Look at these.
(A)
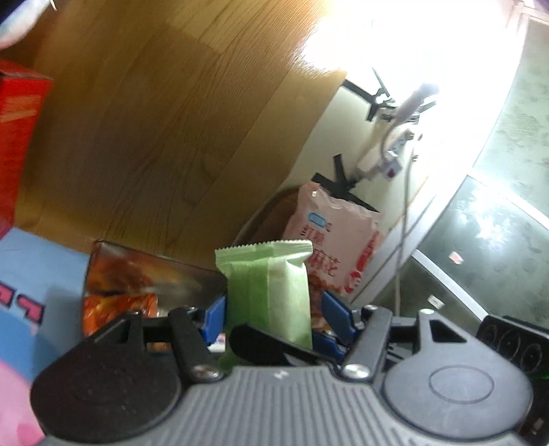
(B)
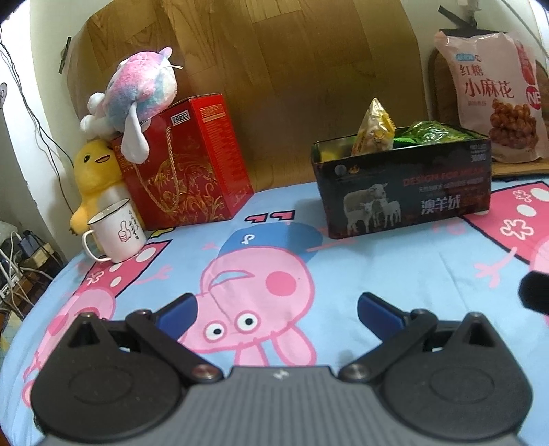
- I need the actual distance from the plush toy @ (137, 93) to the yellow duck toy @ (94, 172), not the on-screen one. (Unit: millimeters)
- ~167 mm
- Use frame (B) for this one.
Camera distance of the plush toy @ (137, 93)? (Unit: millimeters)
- ~290 mm
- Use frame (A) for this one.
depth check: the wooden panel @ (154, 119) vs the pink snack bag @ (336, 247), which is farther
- the pink snack bag
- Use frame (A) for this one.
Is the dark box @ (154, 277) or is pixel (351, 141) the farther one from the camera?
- pixel (351, 141)
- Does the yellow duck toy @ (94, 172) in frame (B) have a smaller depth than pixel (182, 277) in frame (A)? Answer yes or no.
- no
